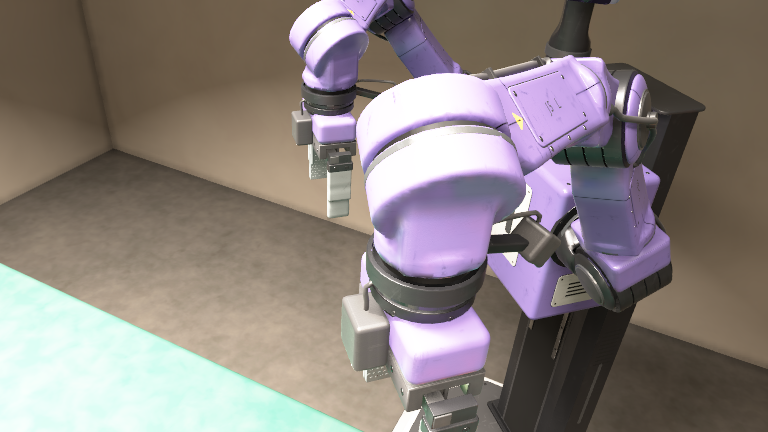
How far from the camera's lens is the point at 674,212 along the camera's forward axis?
6.342 feet

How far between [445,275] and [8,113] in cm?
276.5

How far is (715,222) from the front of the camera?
1.890m

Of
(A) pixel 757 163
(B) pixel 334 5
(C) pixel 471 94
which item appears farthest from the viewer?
(A) pixel 757 163

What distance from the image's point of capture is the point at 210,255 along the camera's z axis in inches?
94.08

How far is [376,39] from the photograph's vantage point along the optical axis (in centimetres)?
210.6

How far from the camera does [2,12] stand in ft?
7.753

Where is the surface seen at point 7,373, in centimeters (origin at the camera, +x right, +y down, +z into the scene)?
(-59.4, 24.8, 93.7)

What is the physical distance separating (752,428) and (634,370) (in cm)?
36.6

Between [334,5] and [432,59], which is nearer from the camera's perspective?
[334,5]

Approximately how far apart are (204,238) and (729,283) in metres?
1.965

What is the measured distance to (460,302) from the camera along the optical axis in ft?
1.061

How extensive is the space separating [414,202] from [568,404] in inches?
43.10

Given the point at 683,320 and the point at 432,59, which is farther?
the point at 683,320

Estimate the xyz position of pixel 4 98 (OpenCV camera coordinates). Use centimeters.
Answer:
(-157.9, -48.9, 247.3)

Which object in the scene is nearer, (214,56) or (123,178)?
(214,56)

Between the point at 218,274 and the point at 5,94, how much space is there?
47.23 inches

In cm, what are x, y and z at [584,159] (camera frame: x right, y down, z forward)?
(19.2, -5.4, 57.0)

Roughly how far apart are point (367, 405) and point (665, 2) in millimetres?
1454

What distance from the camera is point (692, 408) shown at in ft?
6.208

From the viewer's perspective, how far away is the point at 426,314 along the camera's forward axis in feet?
1.071

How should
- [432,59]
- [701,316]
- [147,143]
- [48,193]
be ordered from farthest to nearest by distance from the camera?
[147,143] → [48,193] → [701,316] → [432,59]

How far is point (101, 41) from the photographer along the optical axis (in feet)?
8.952
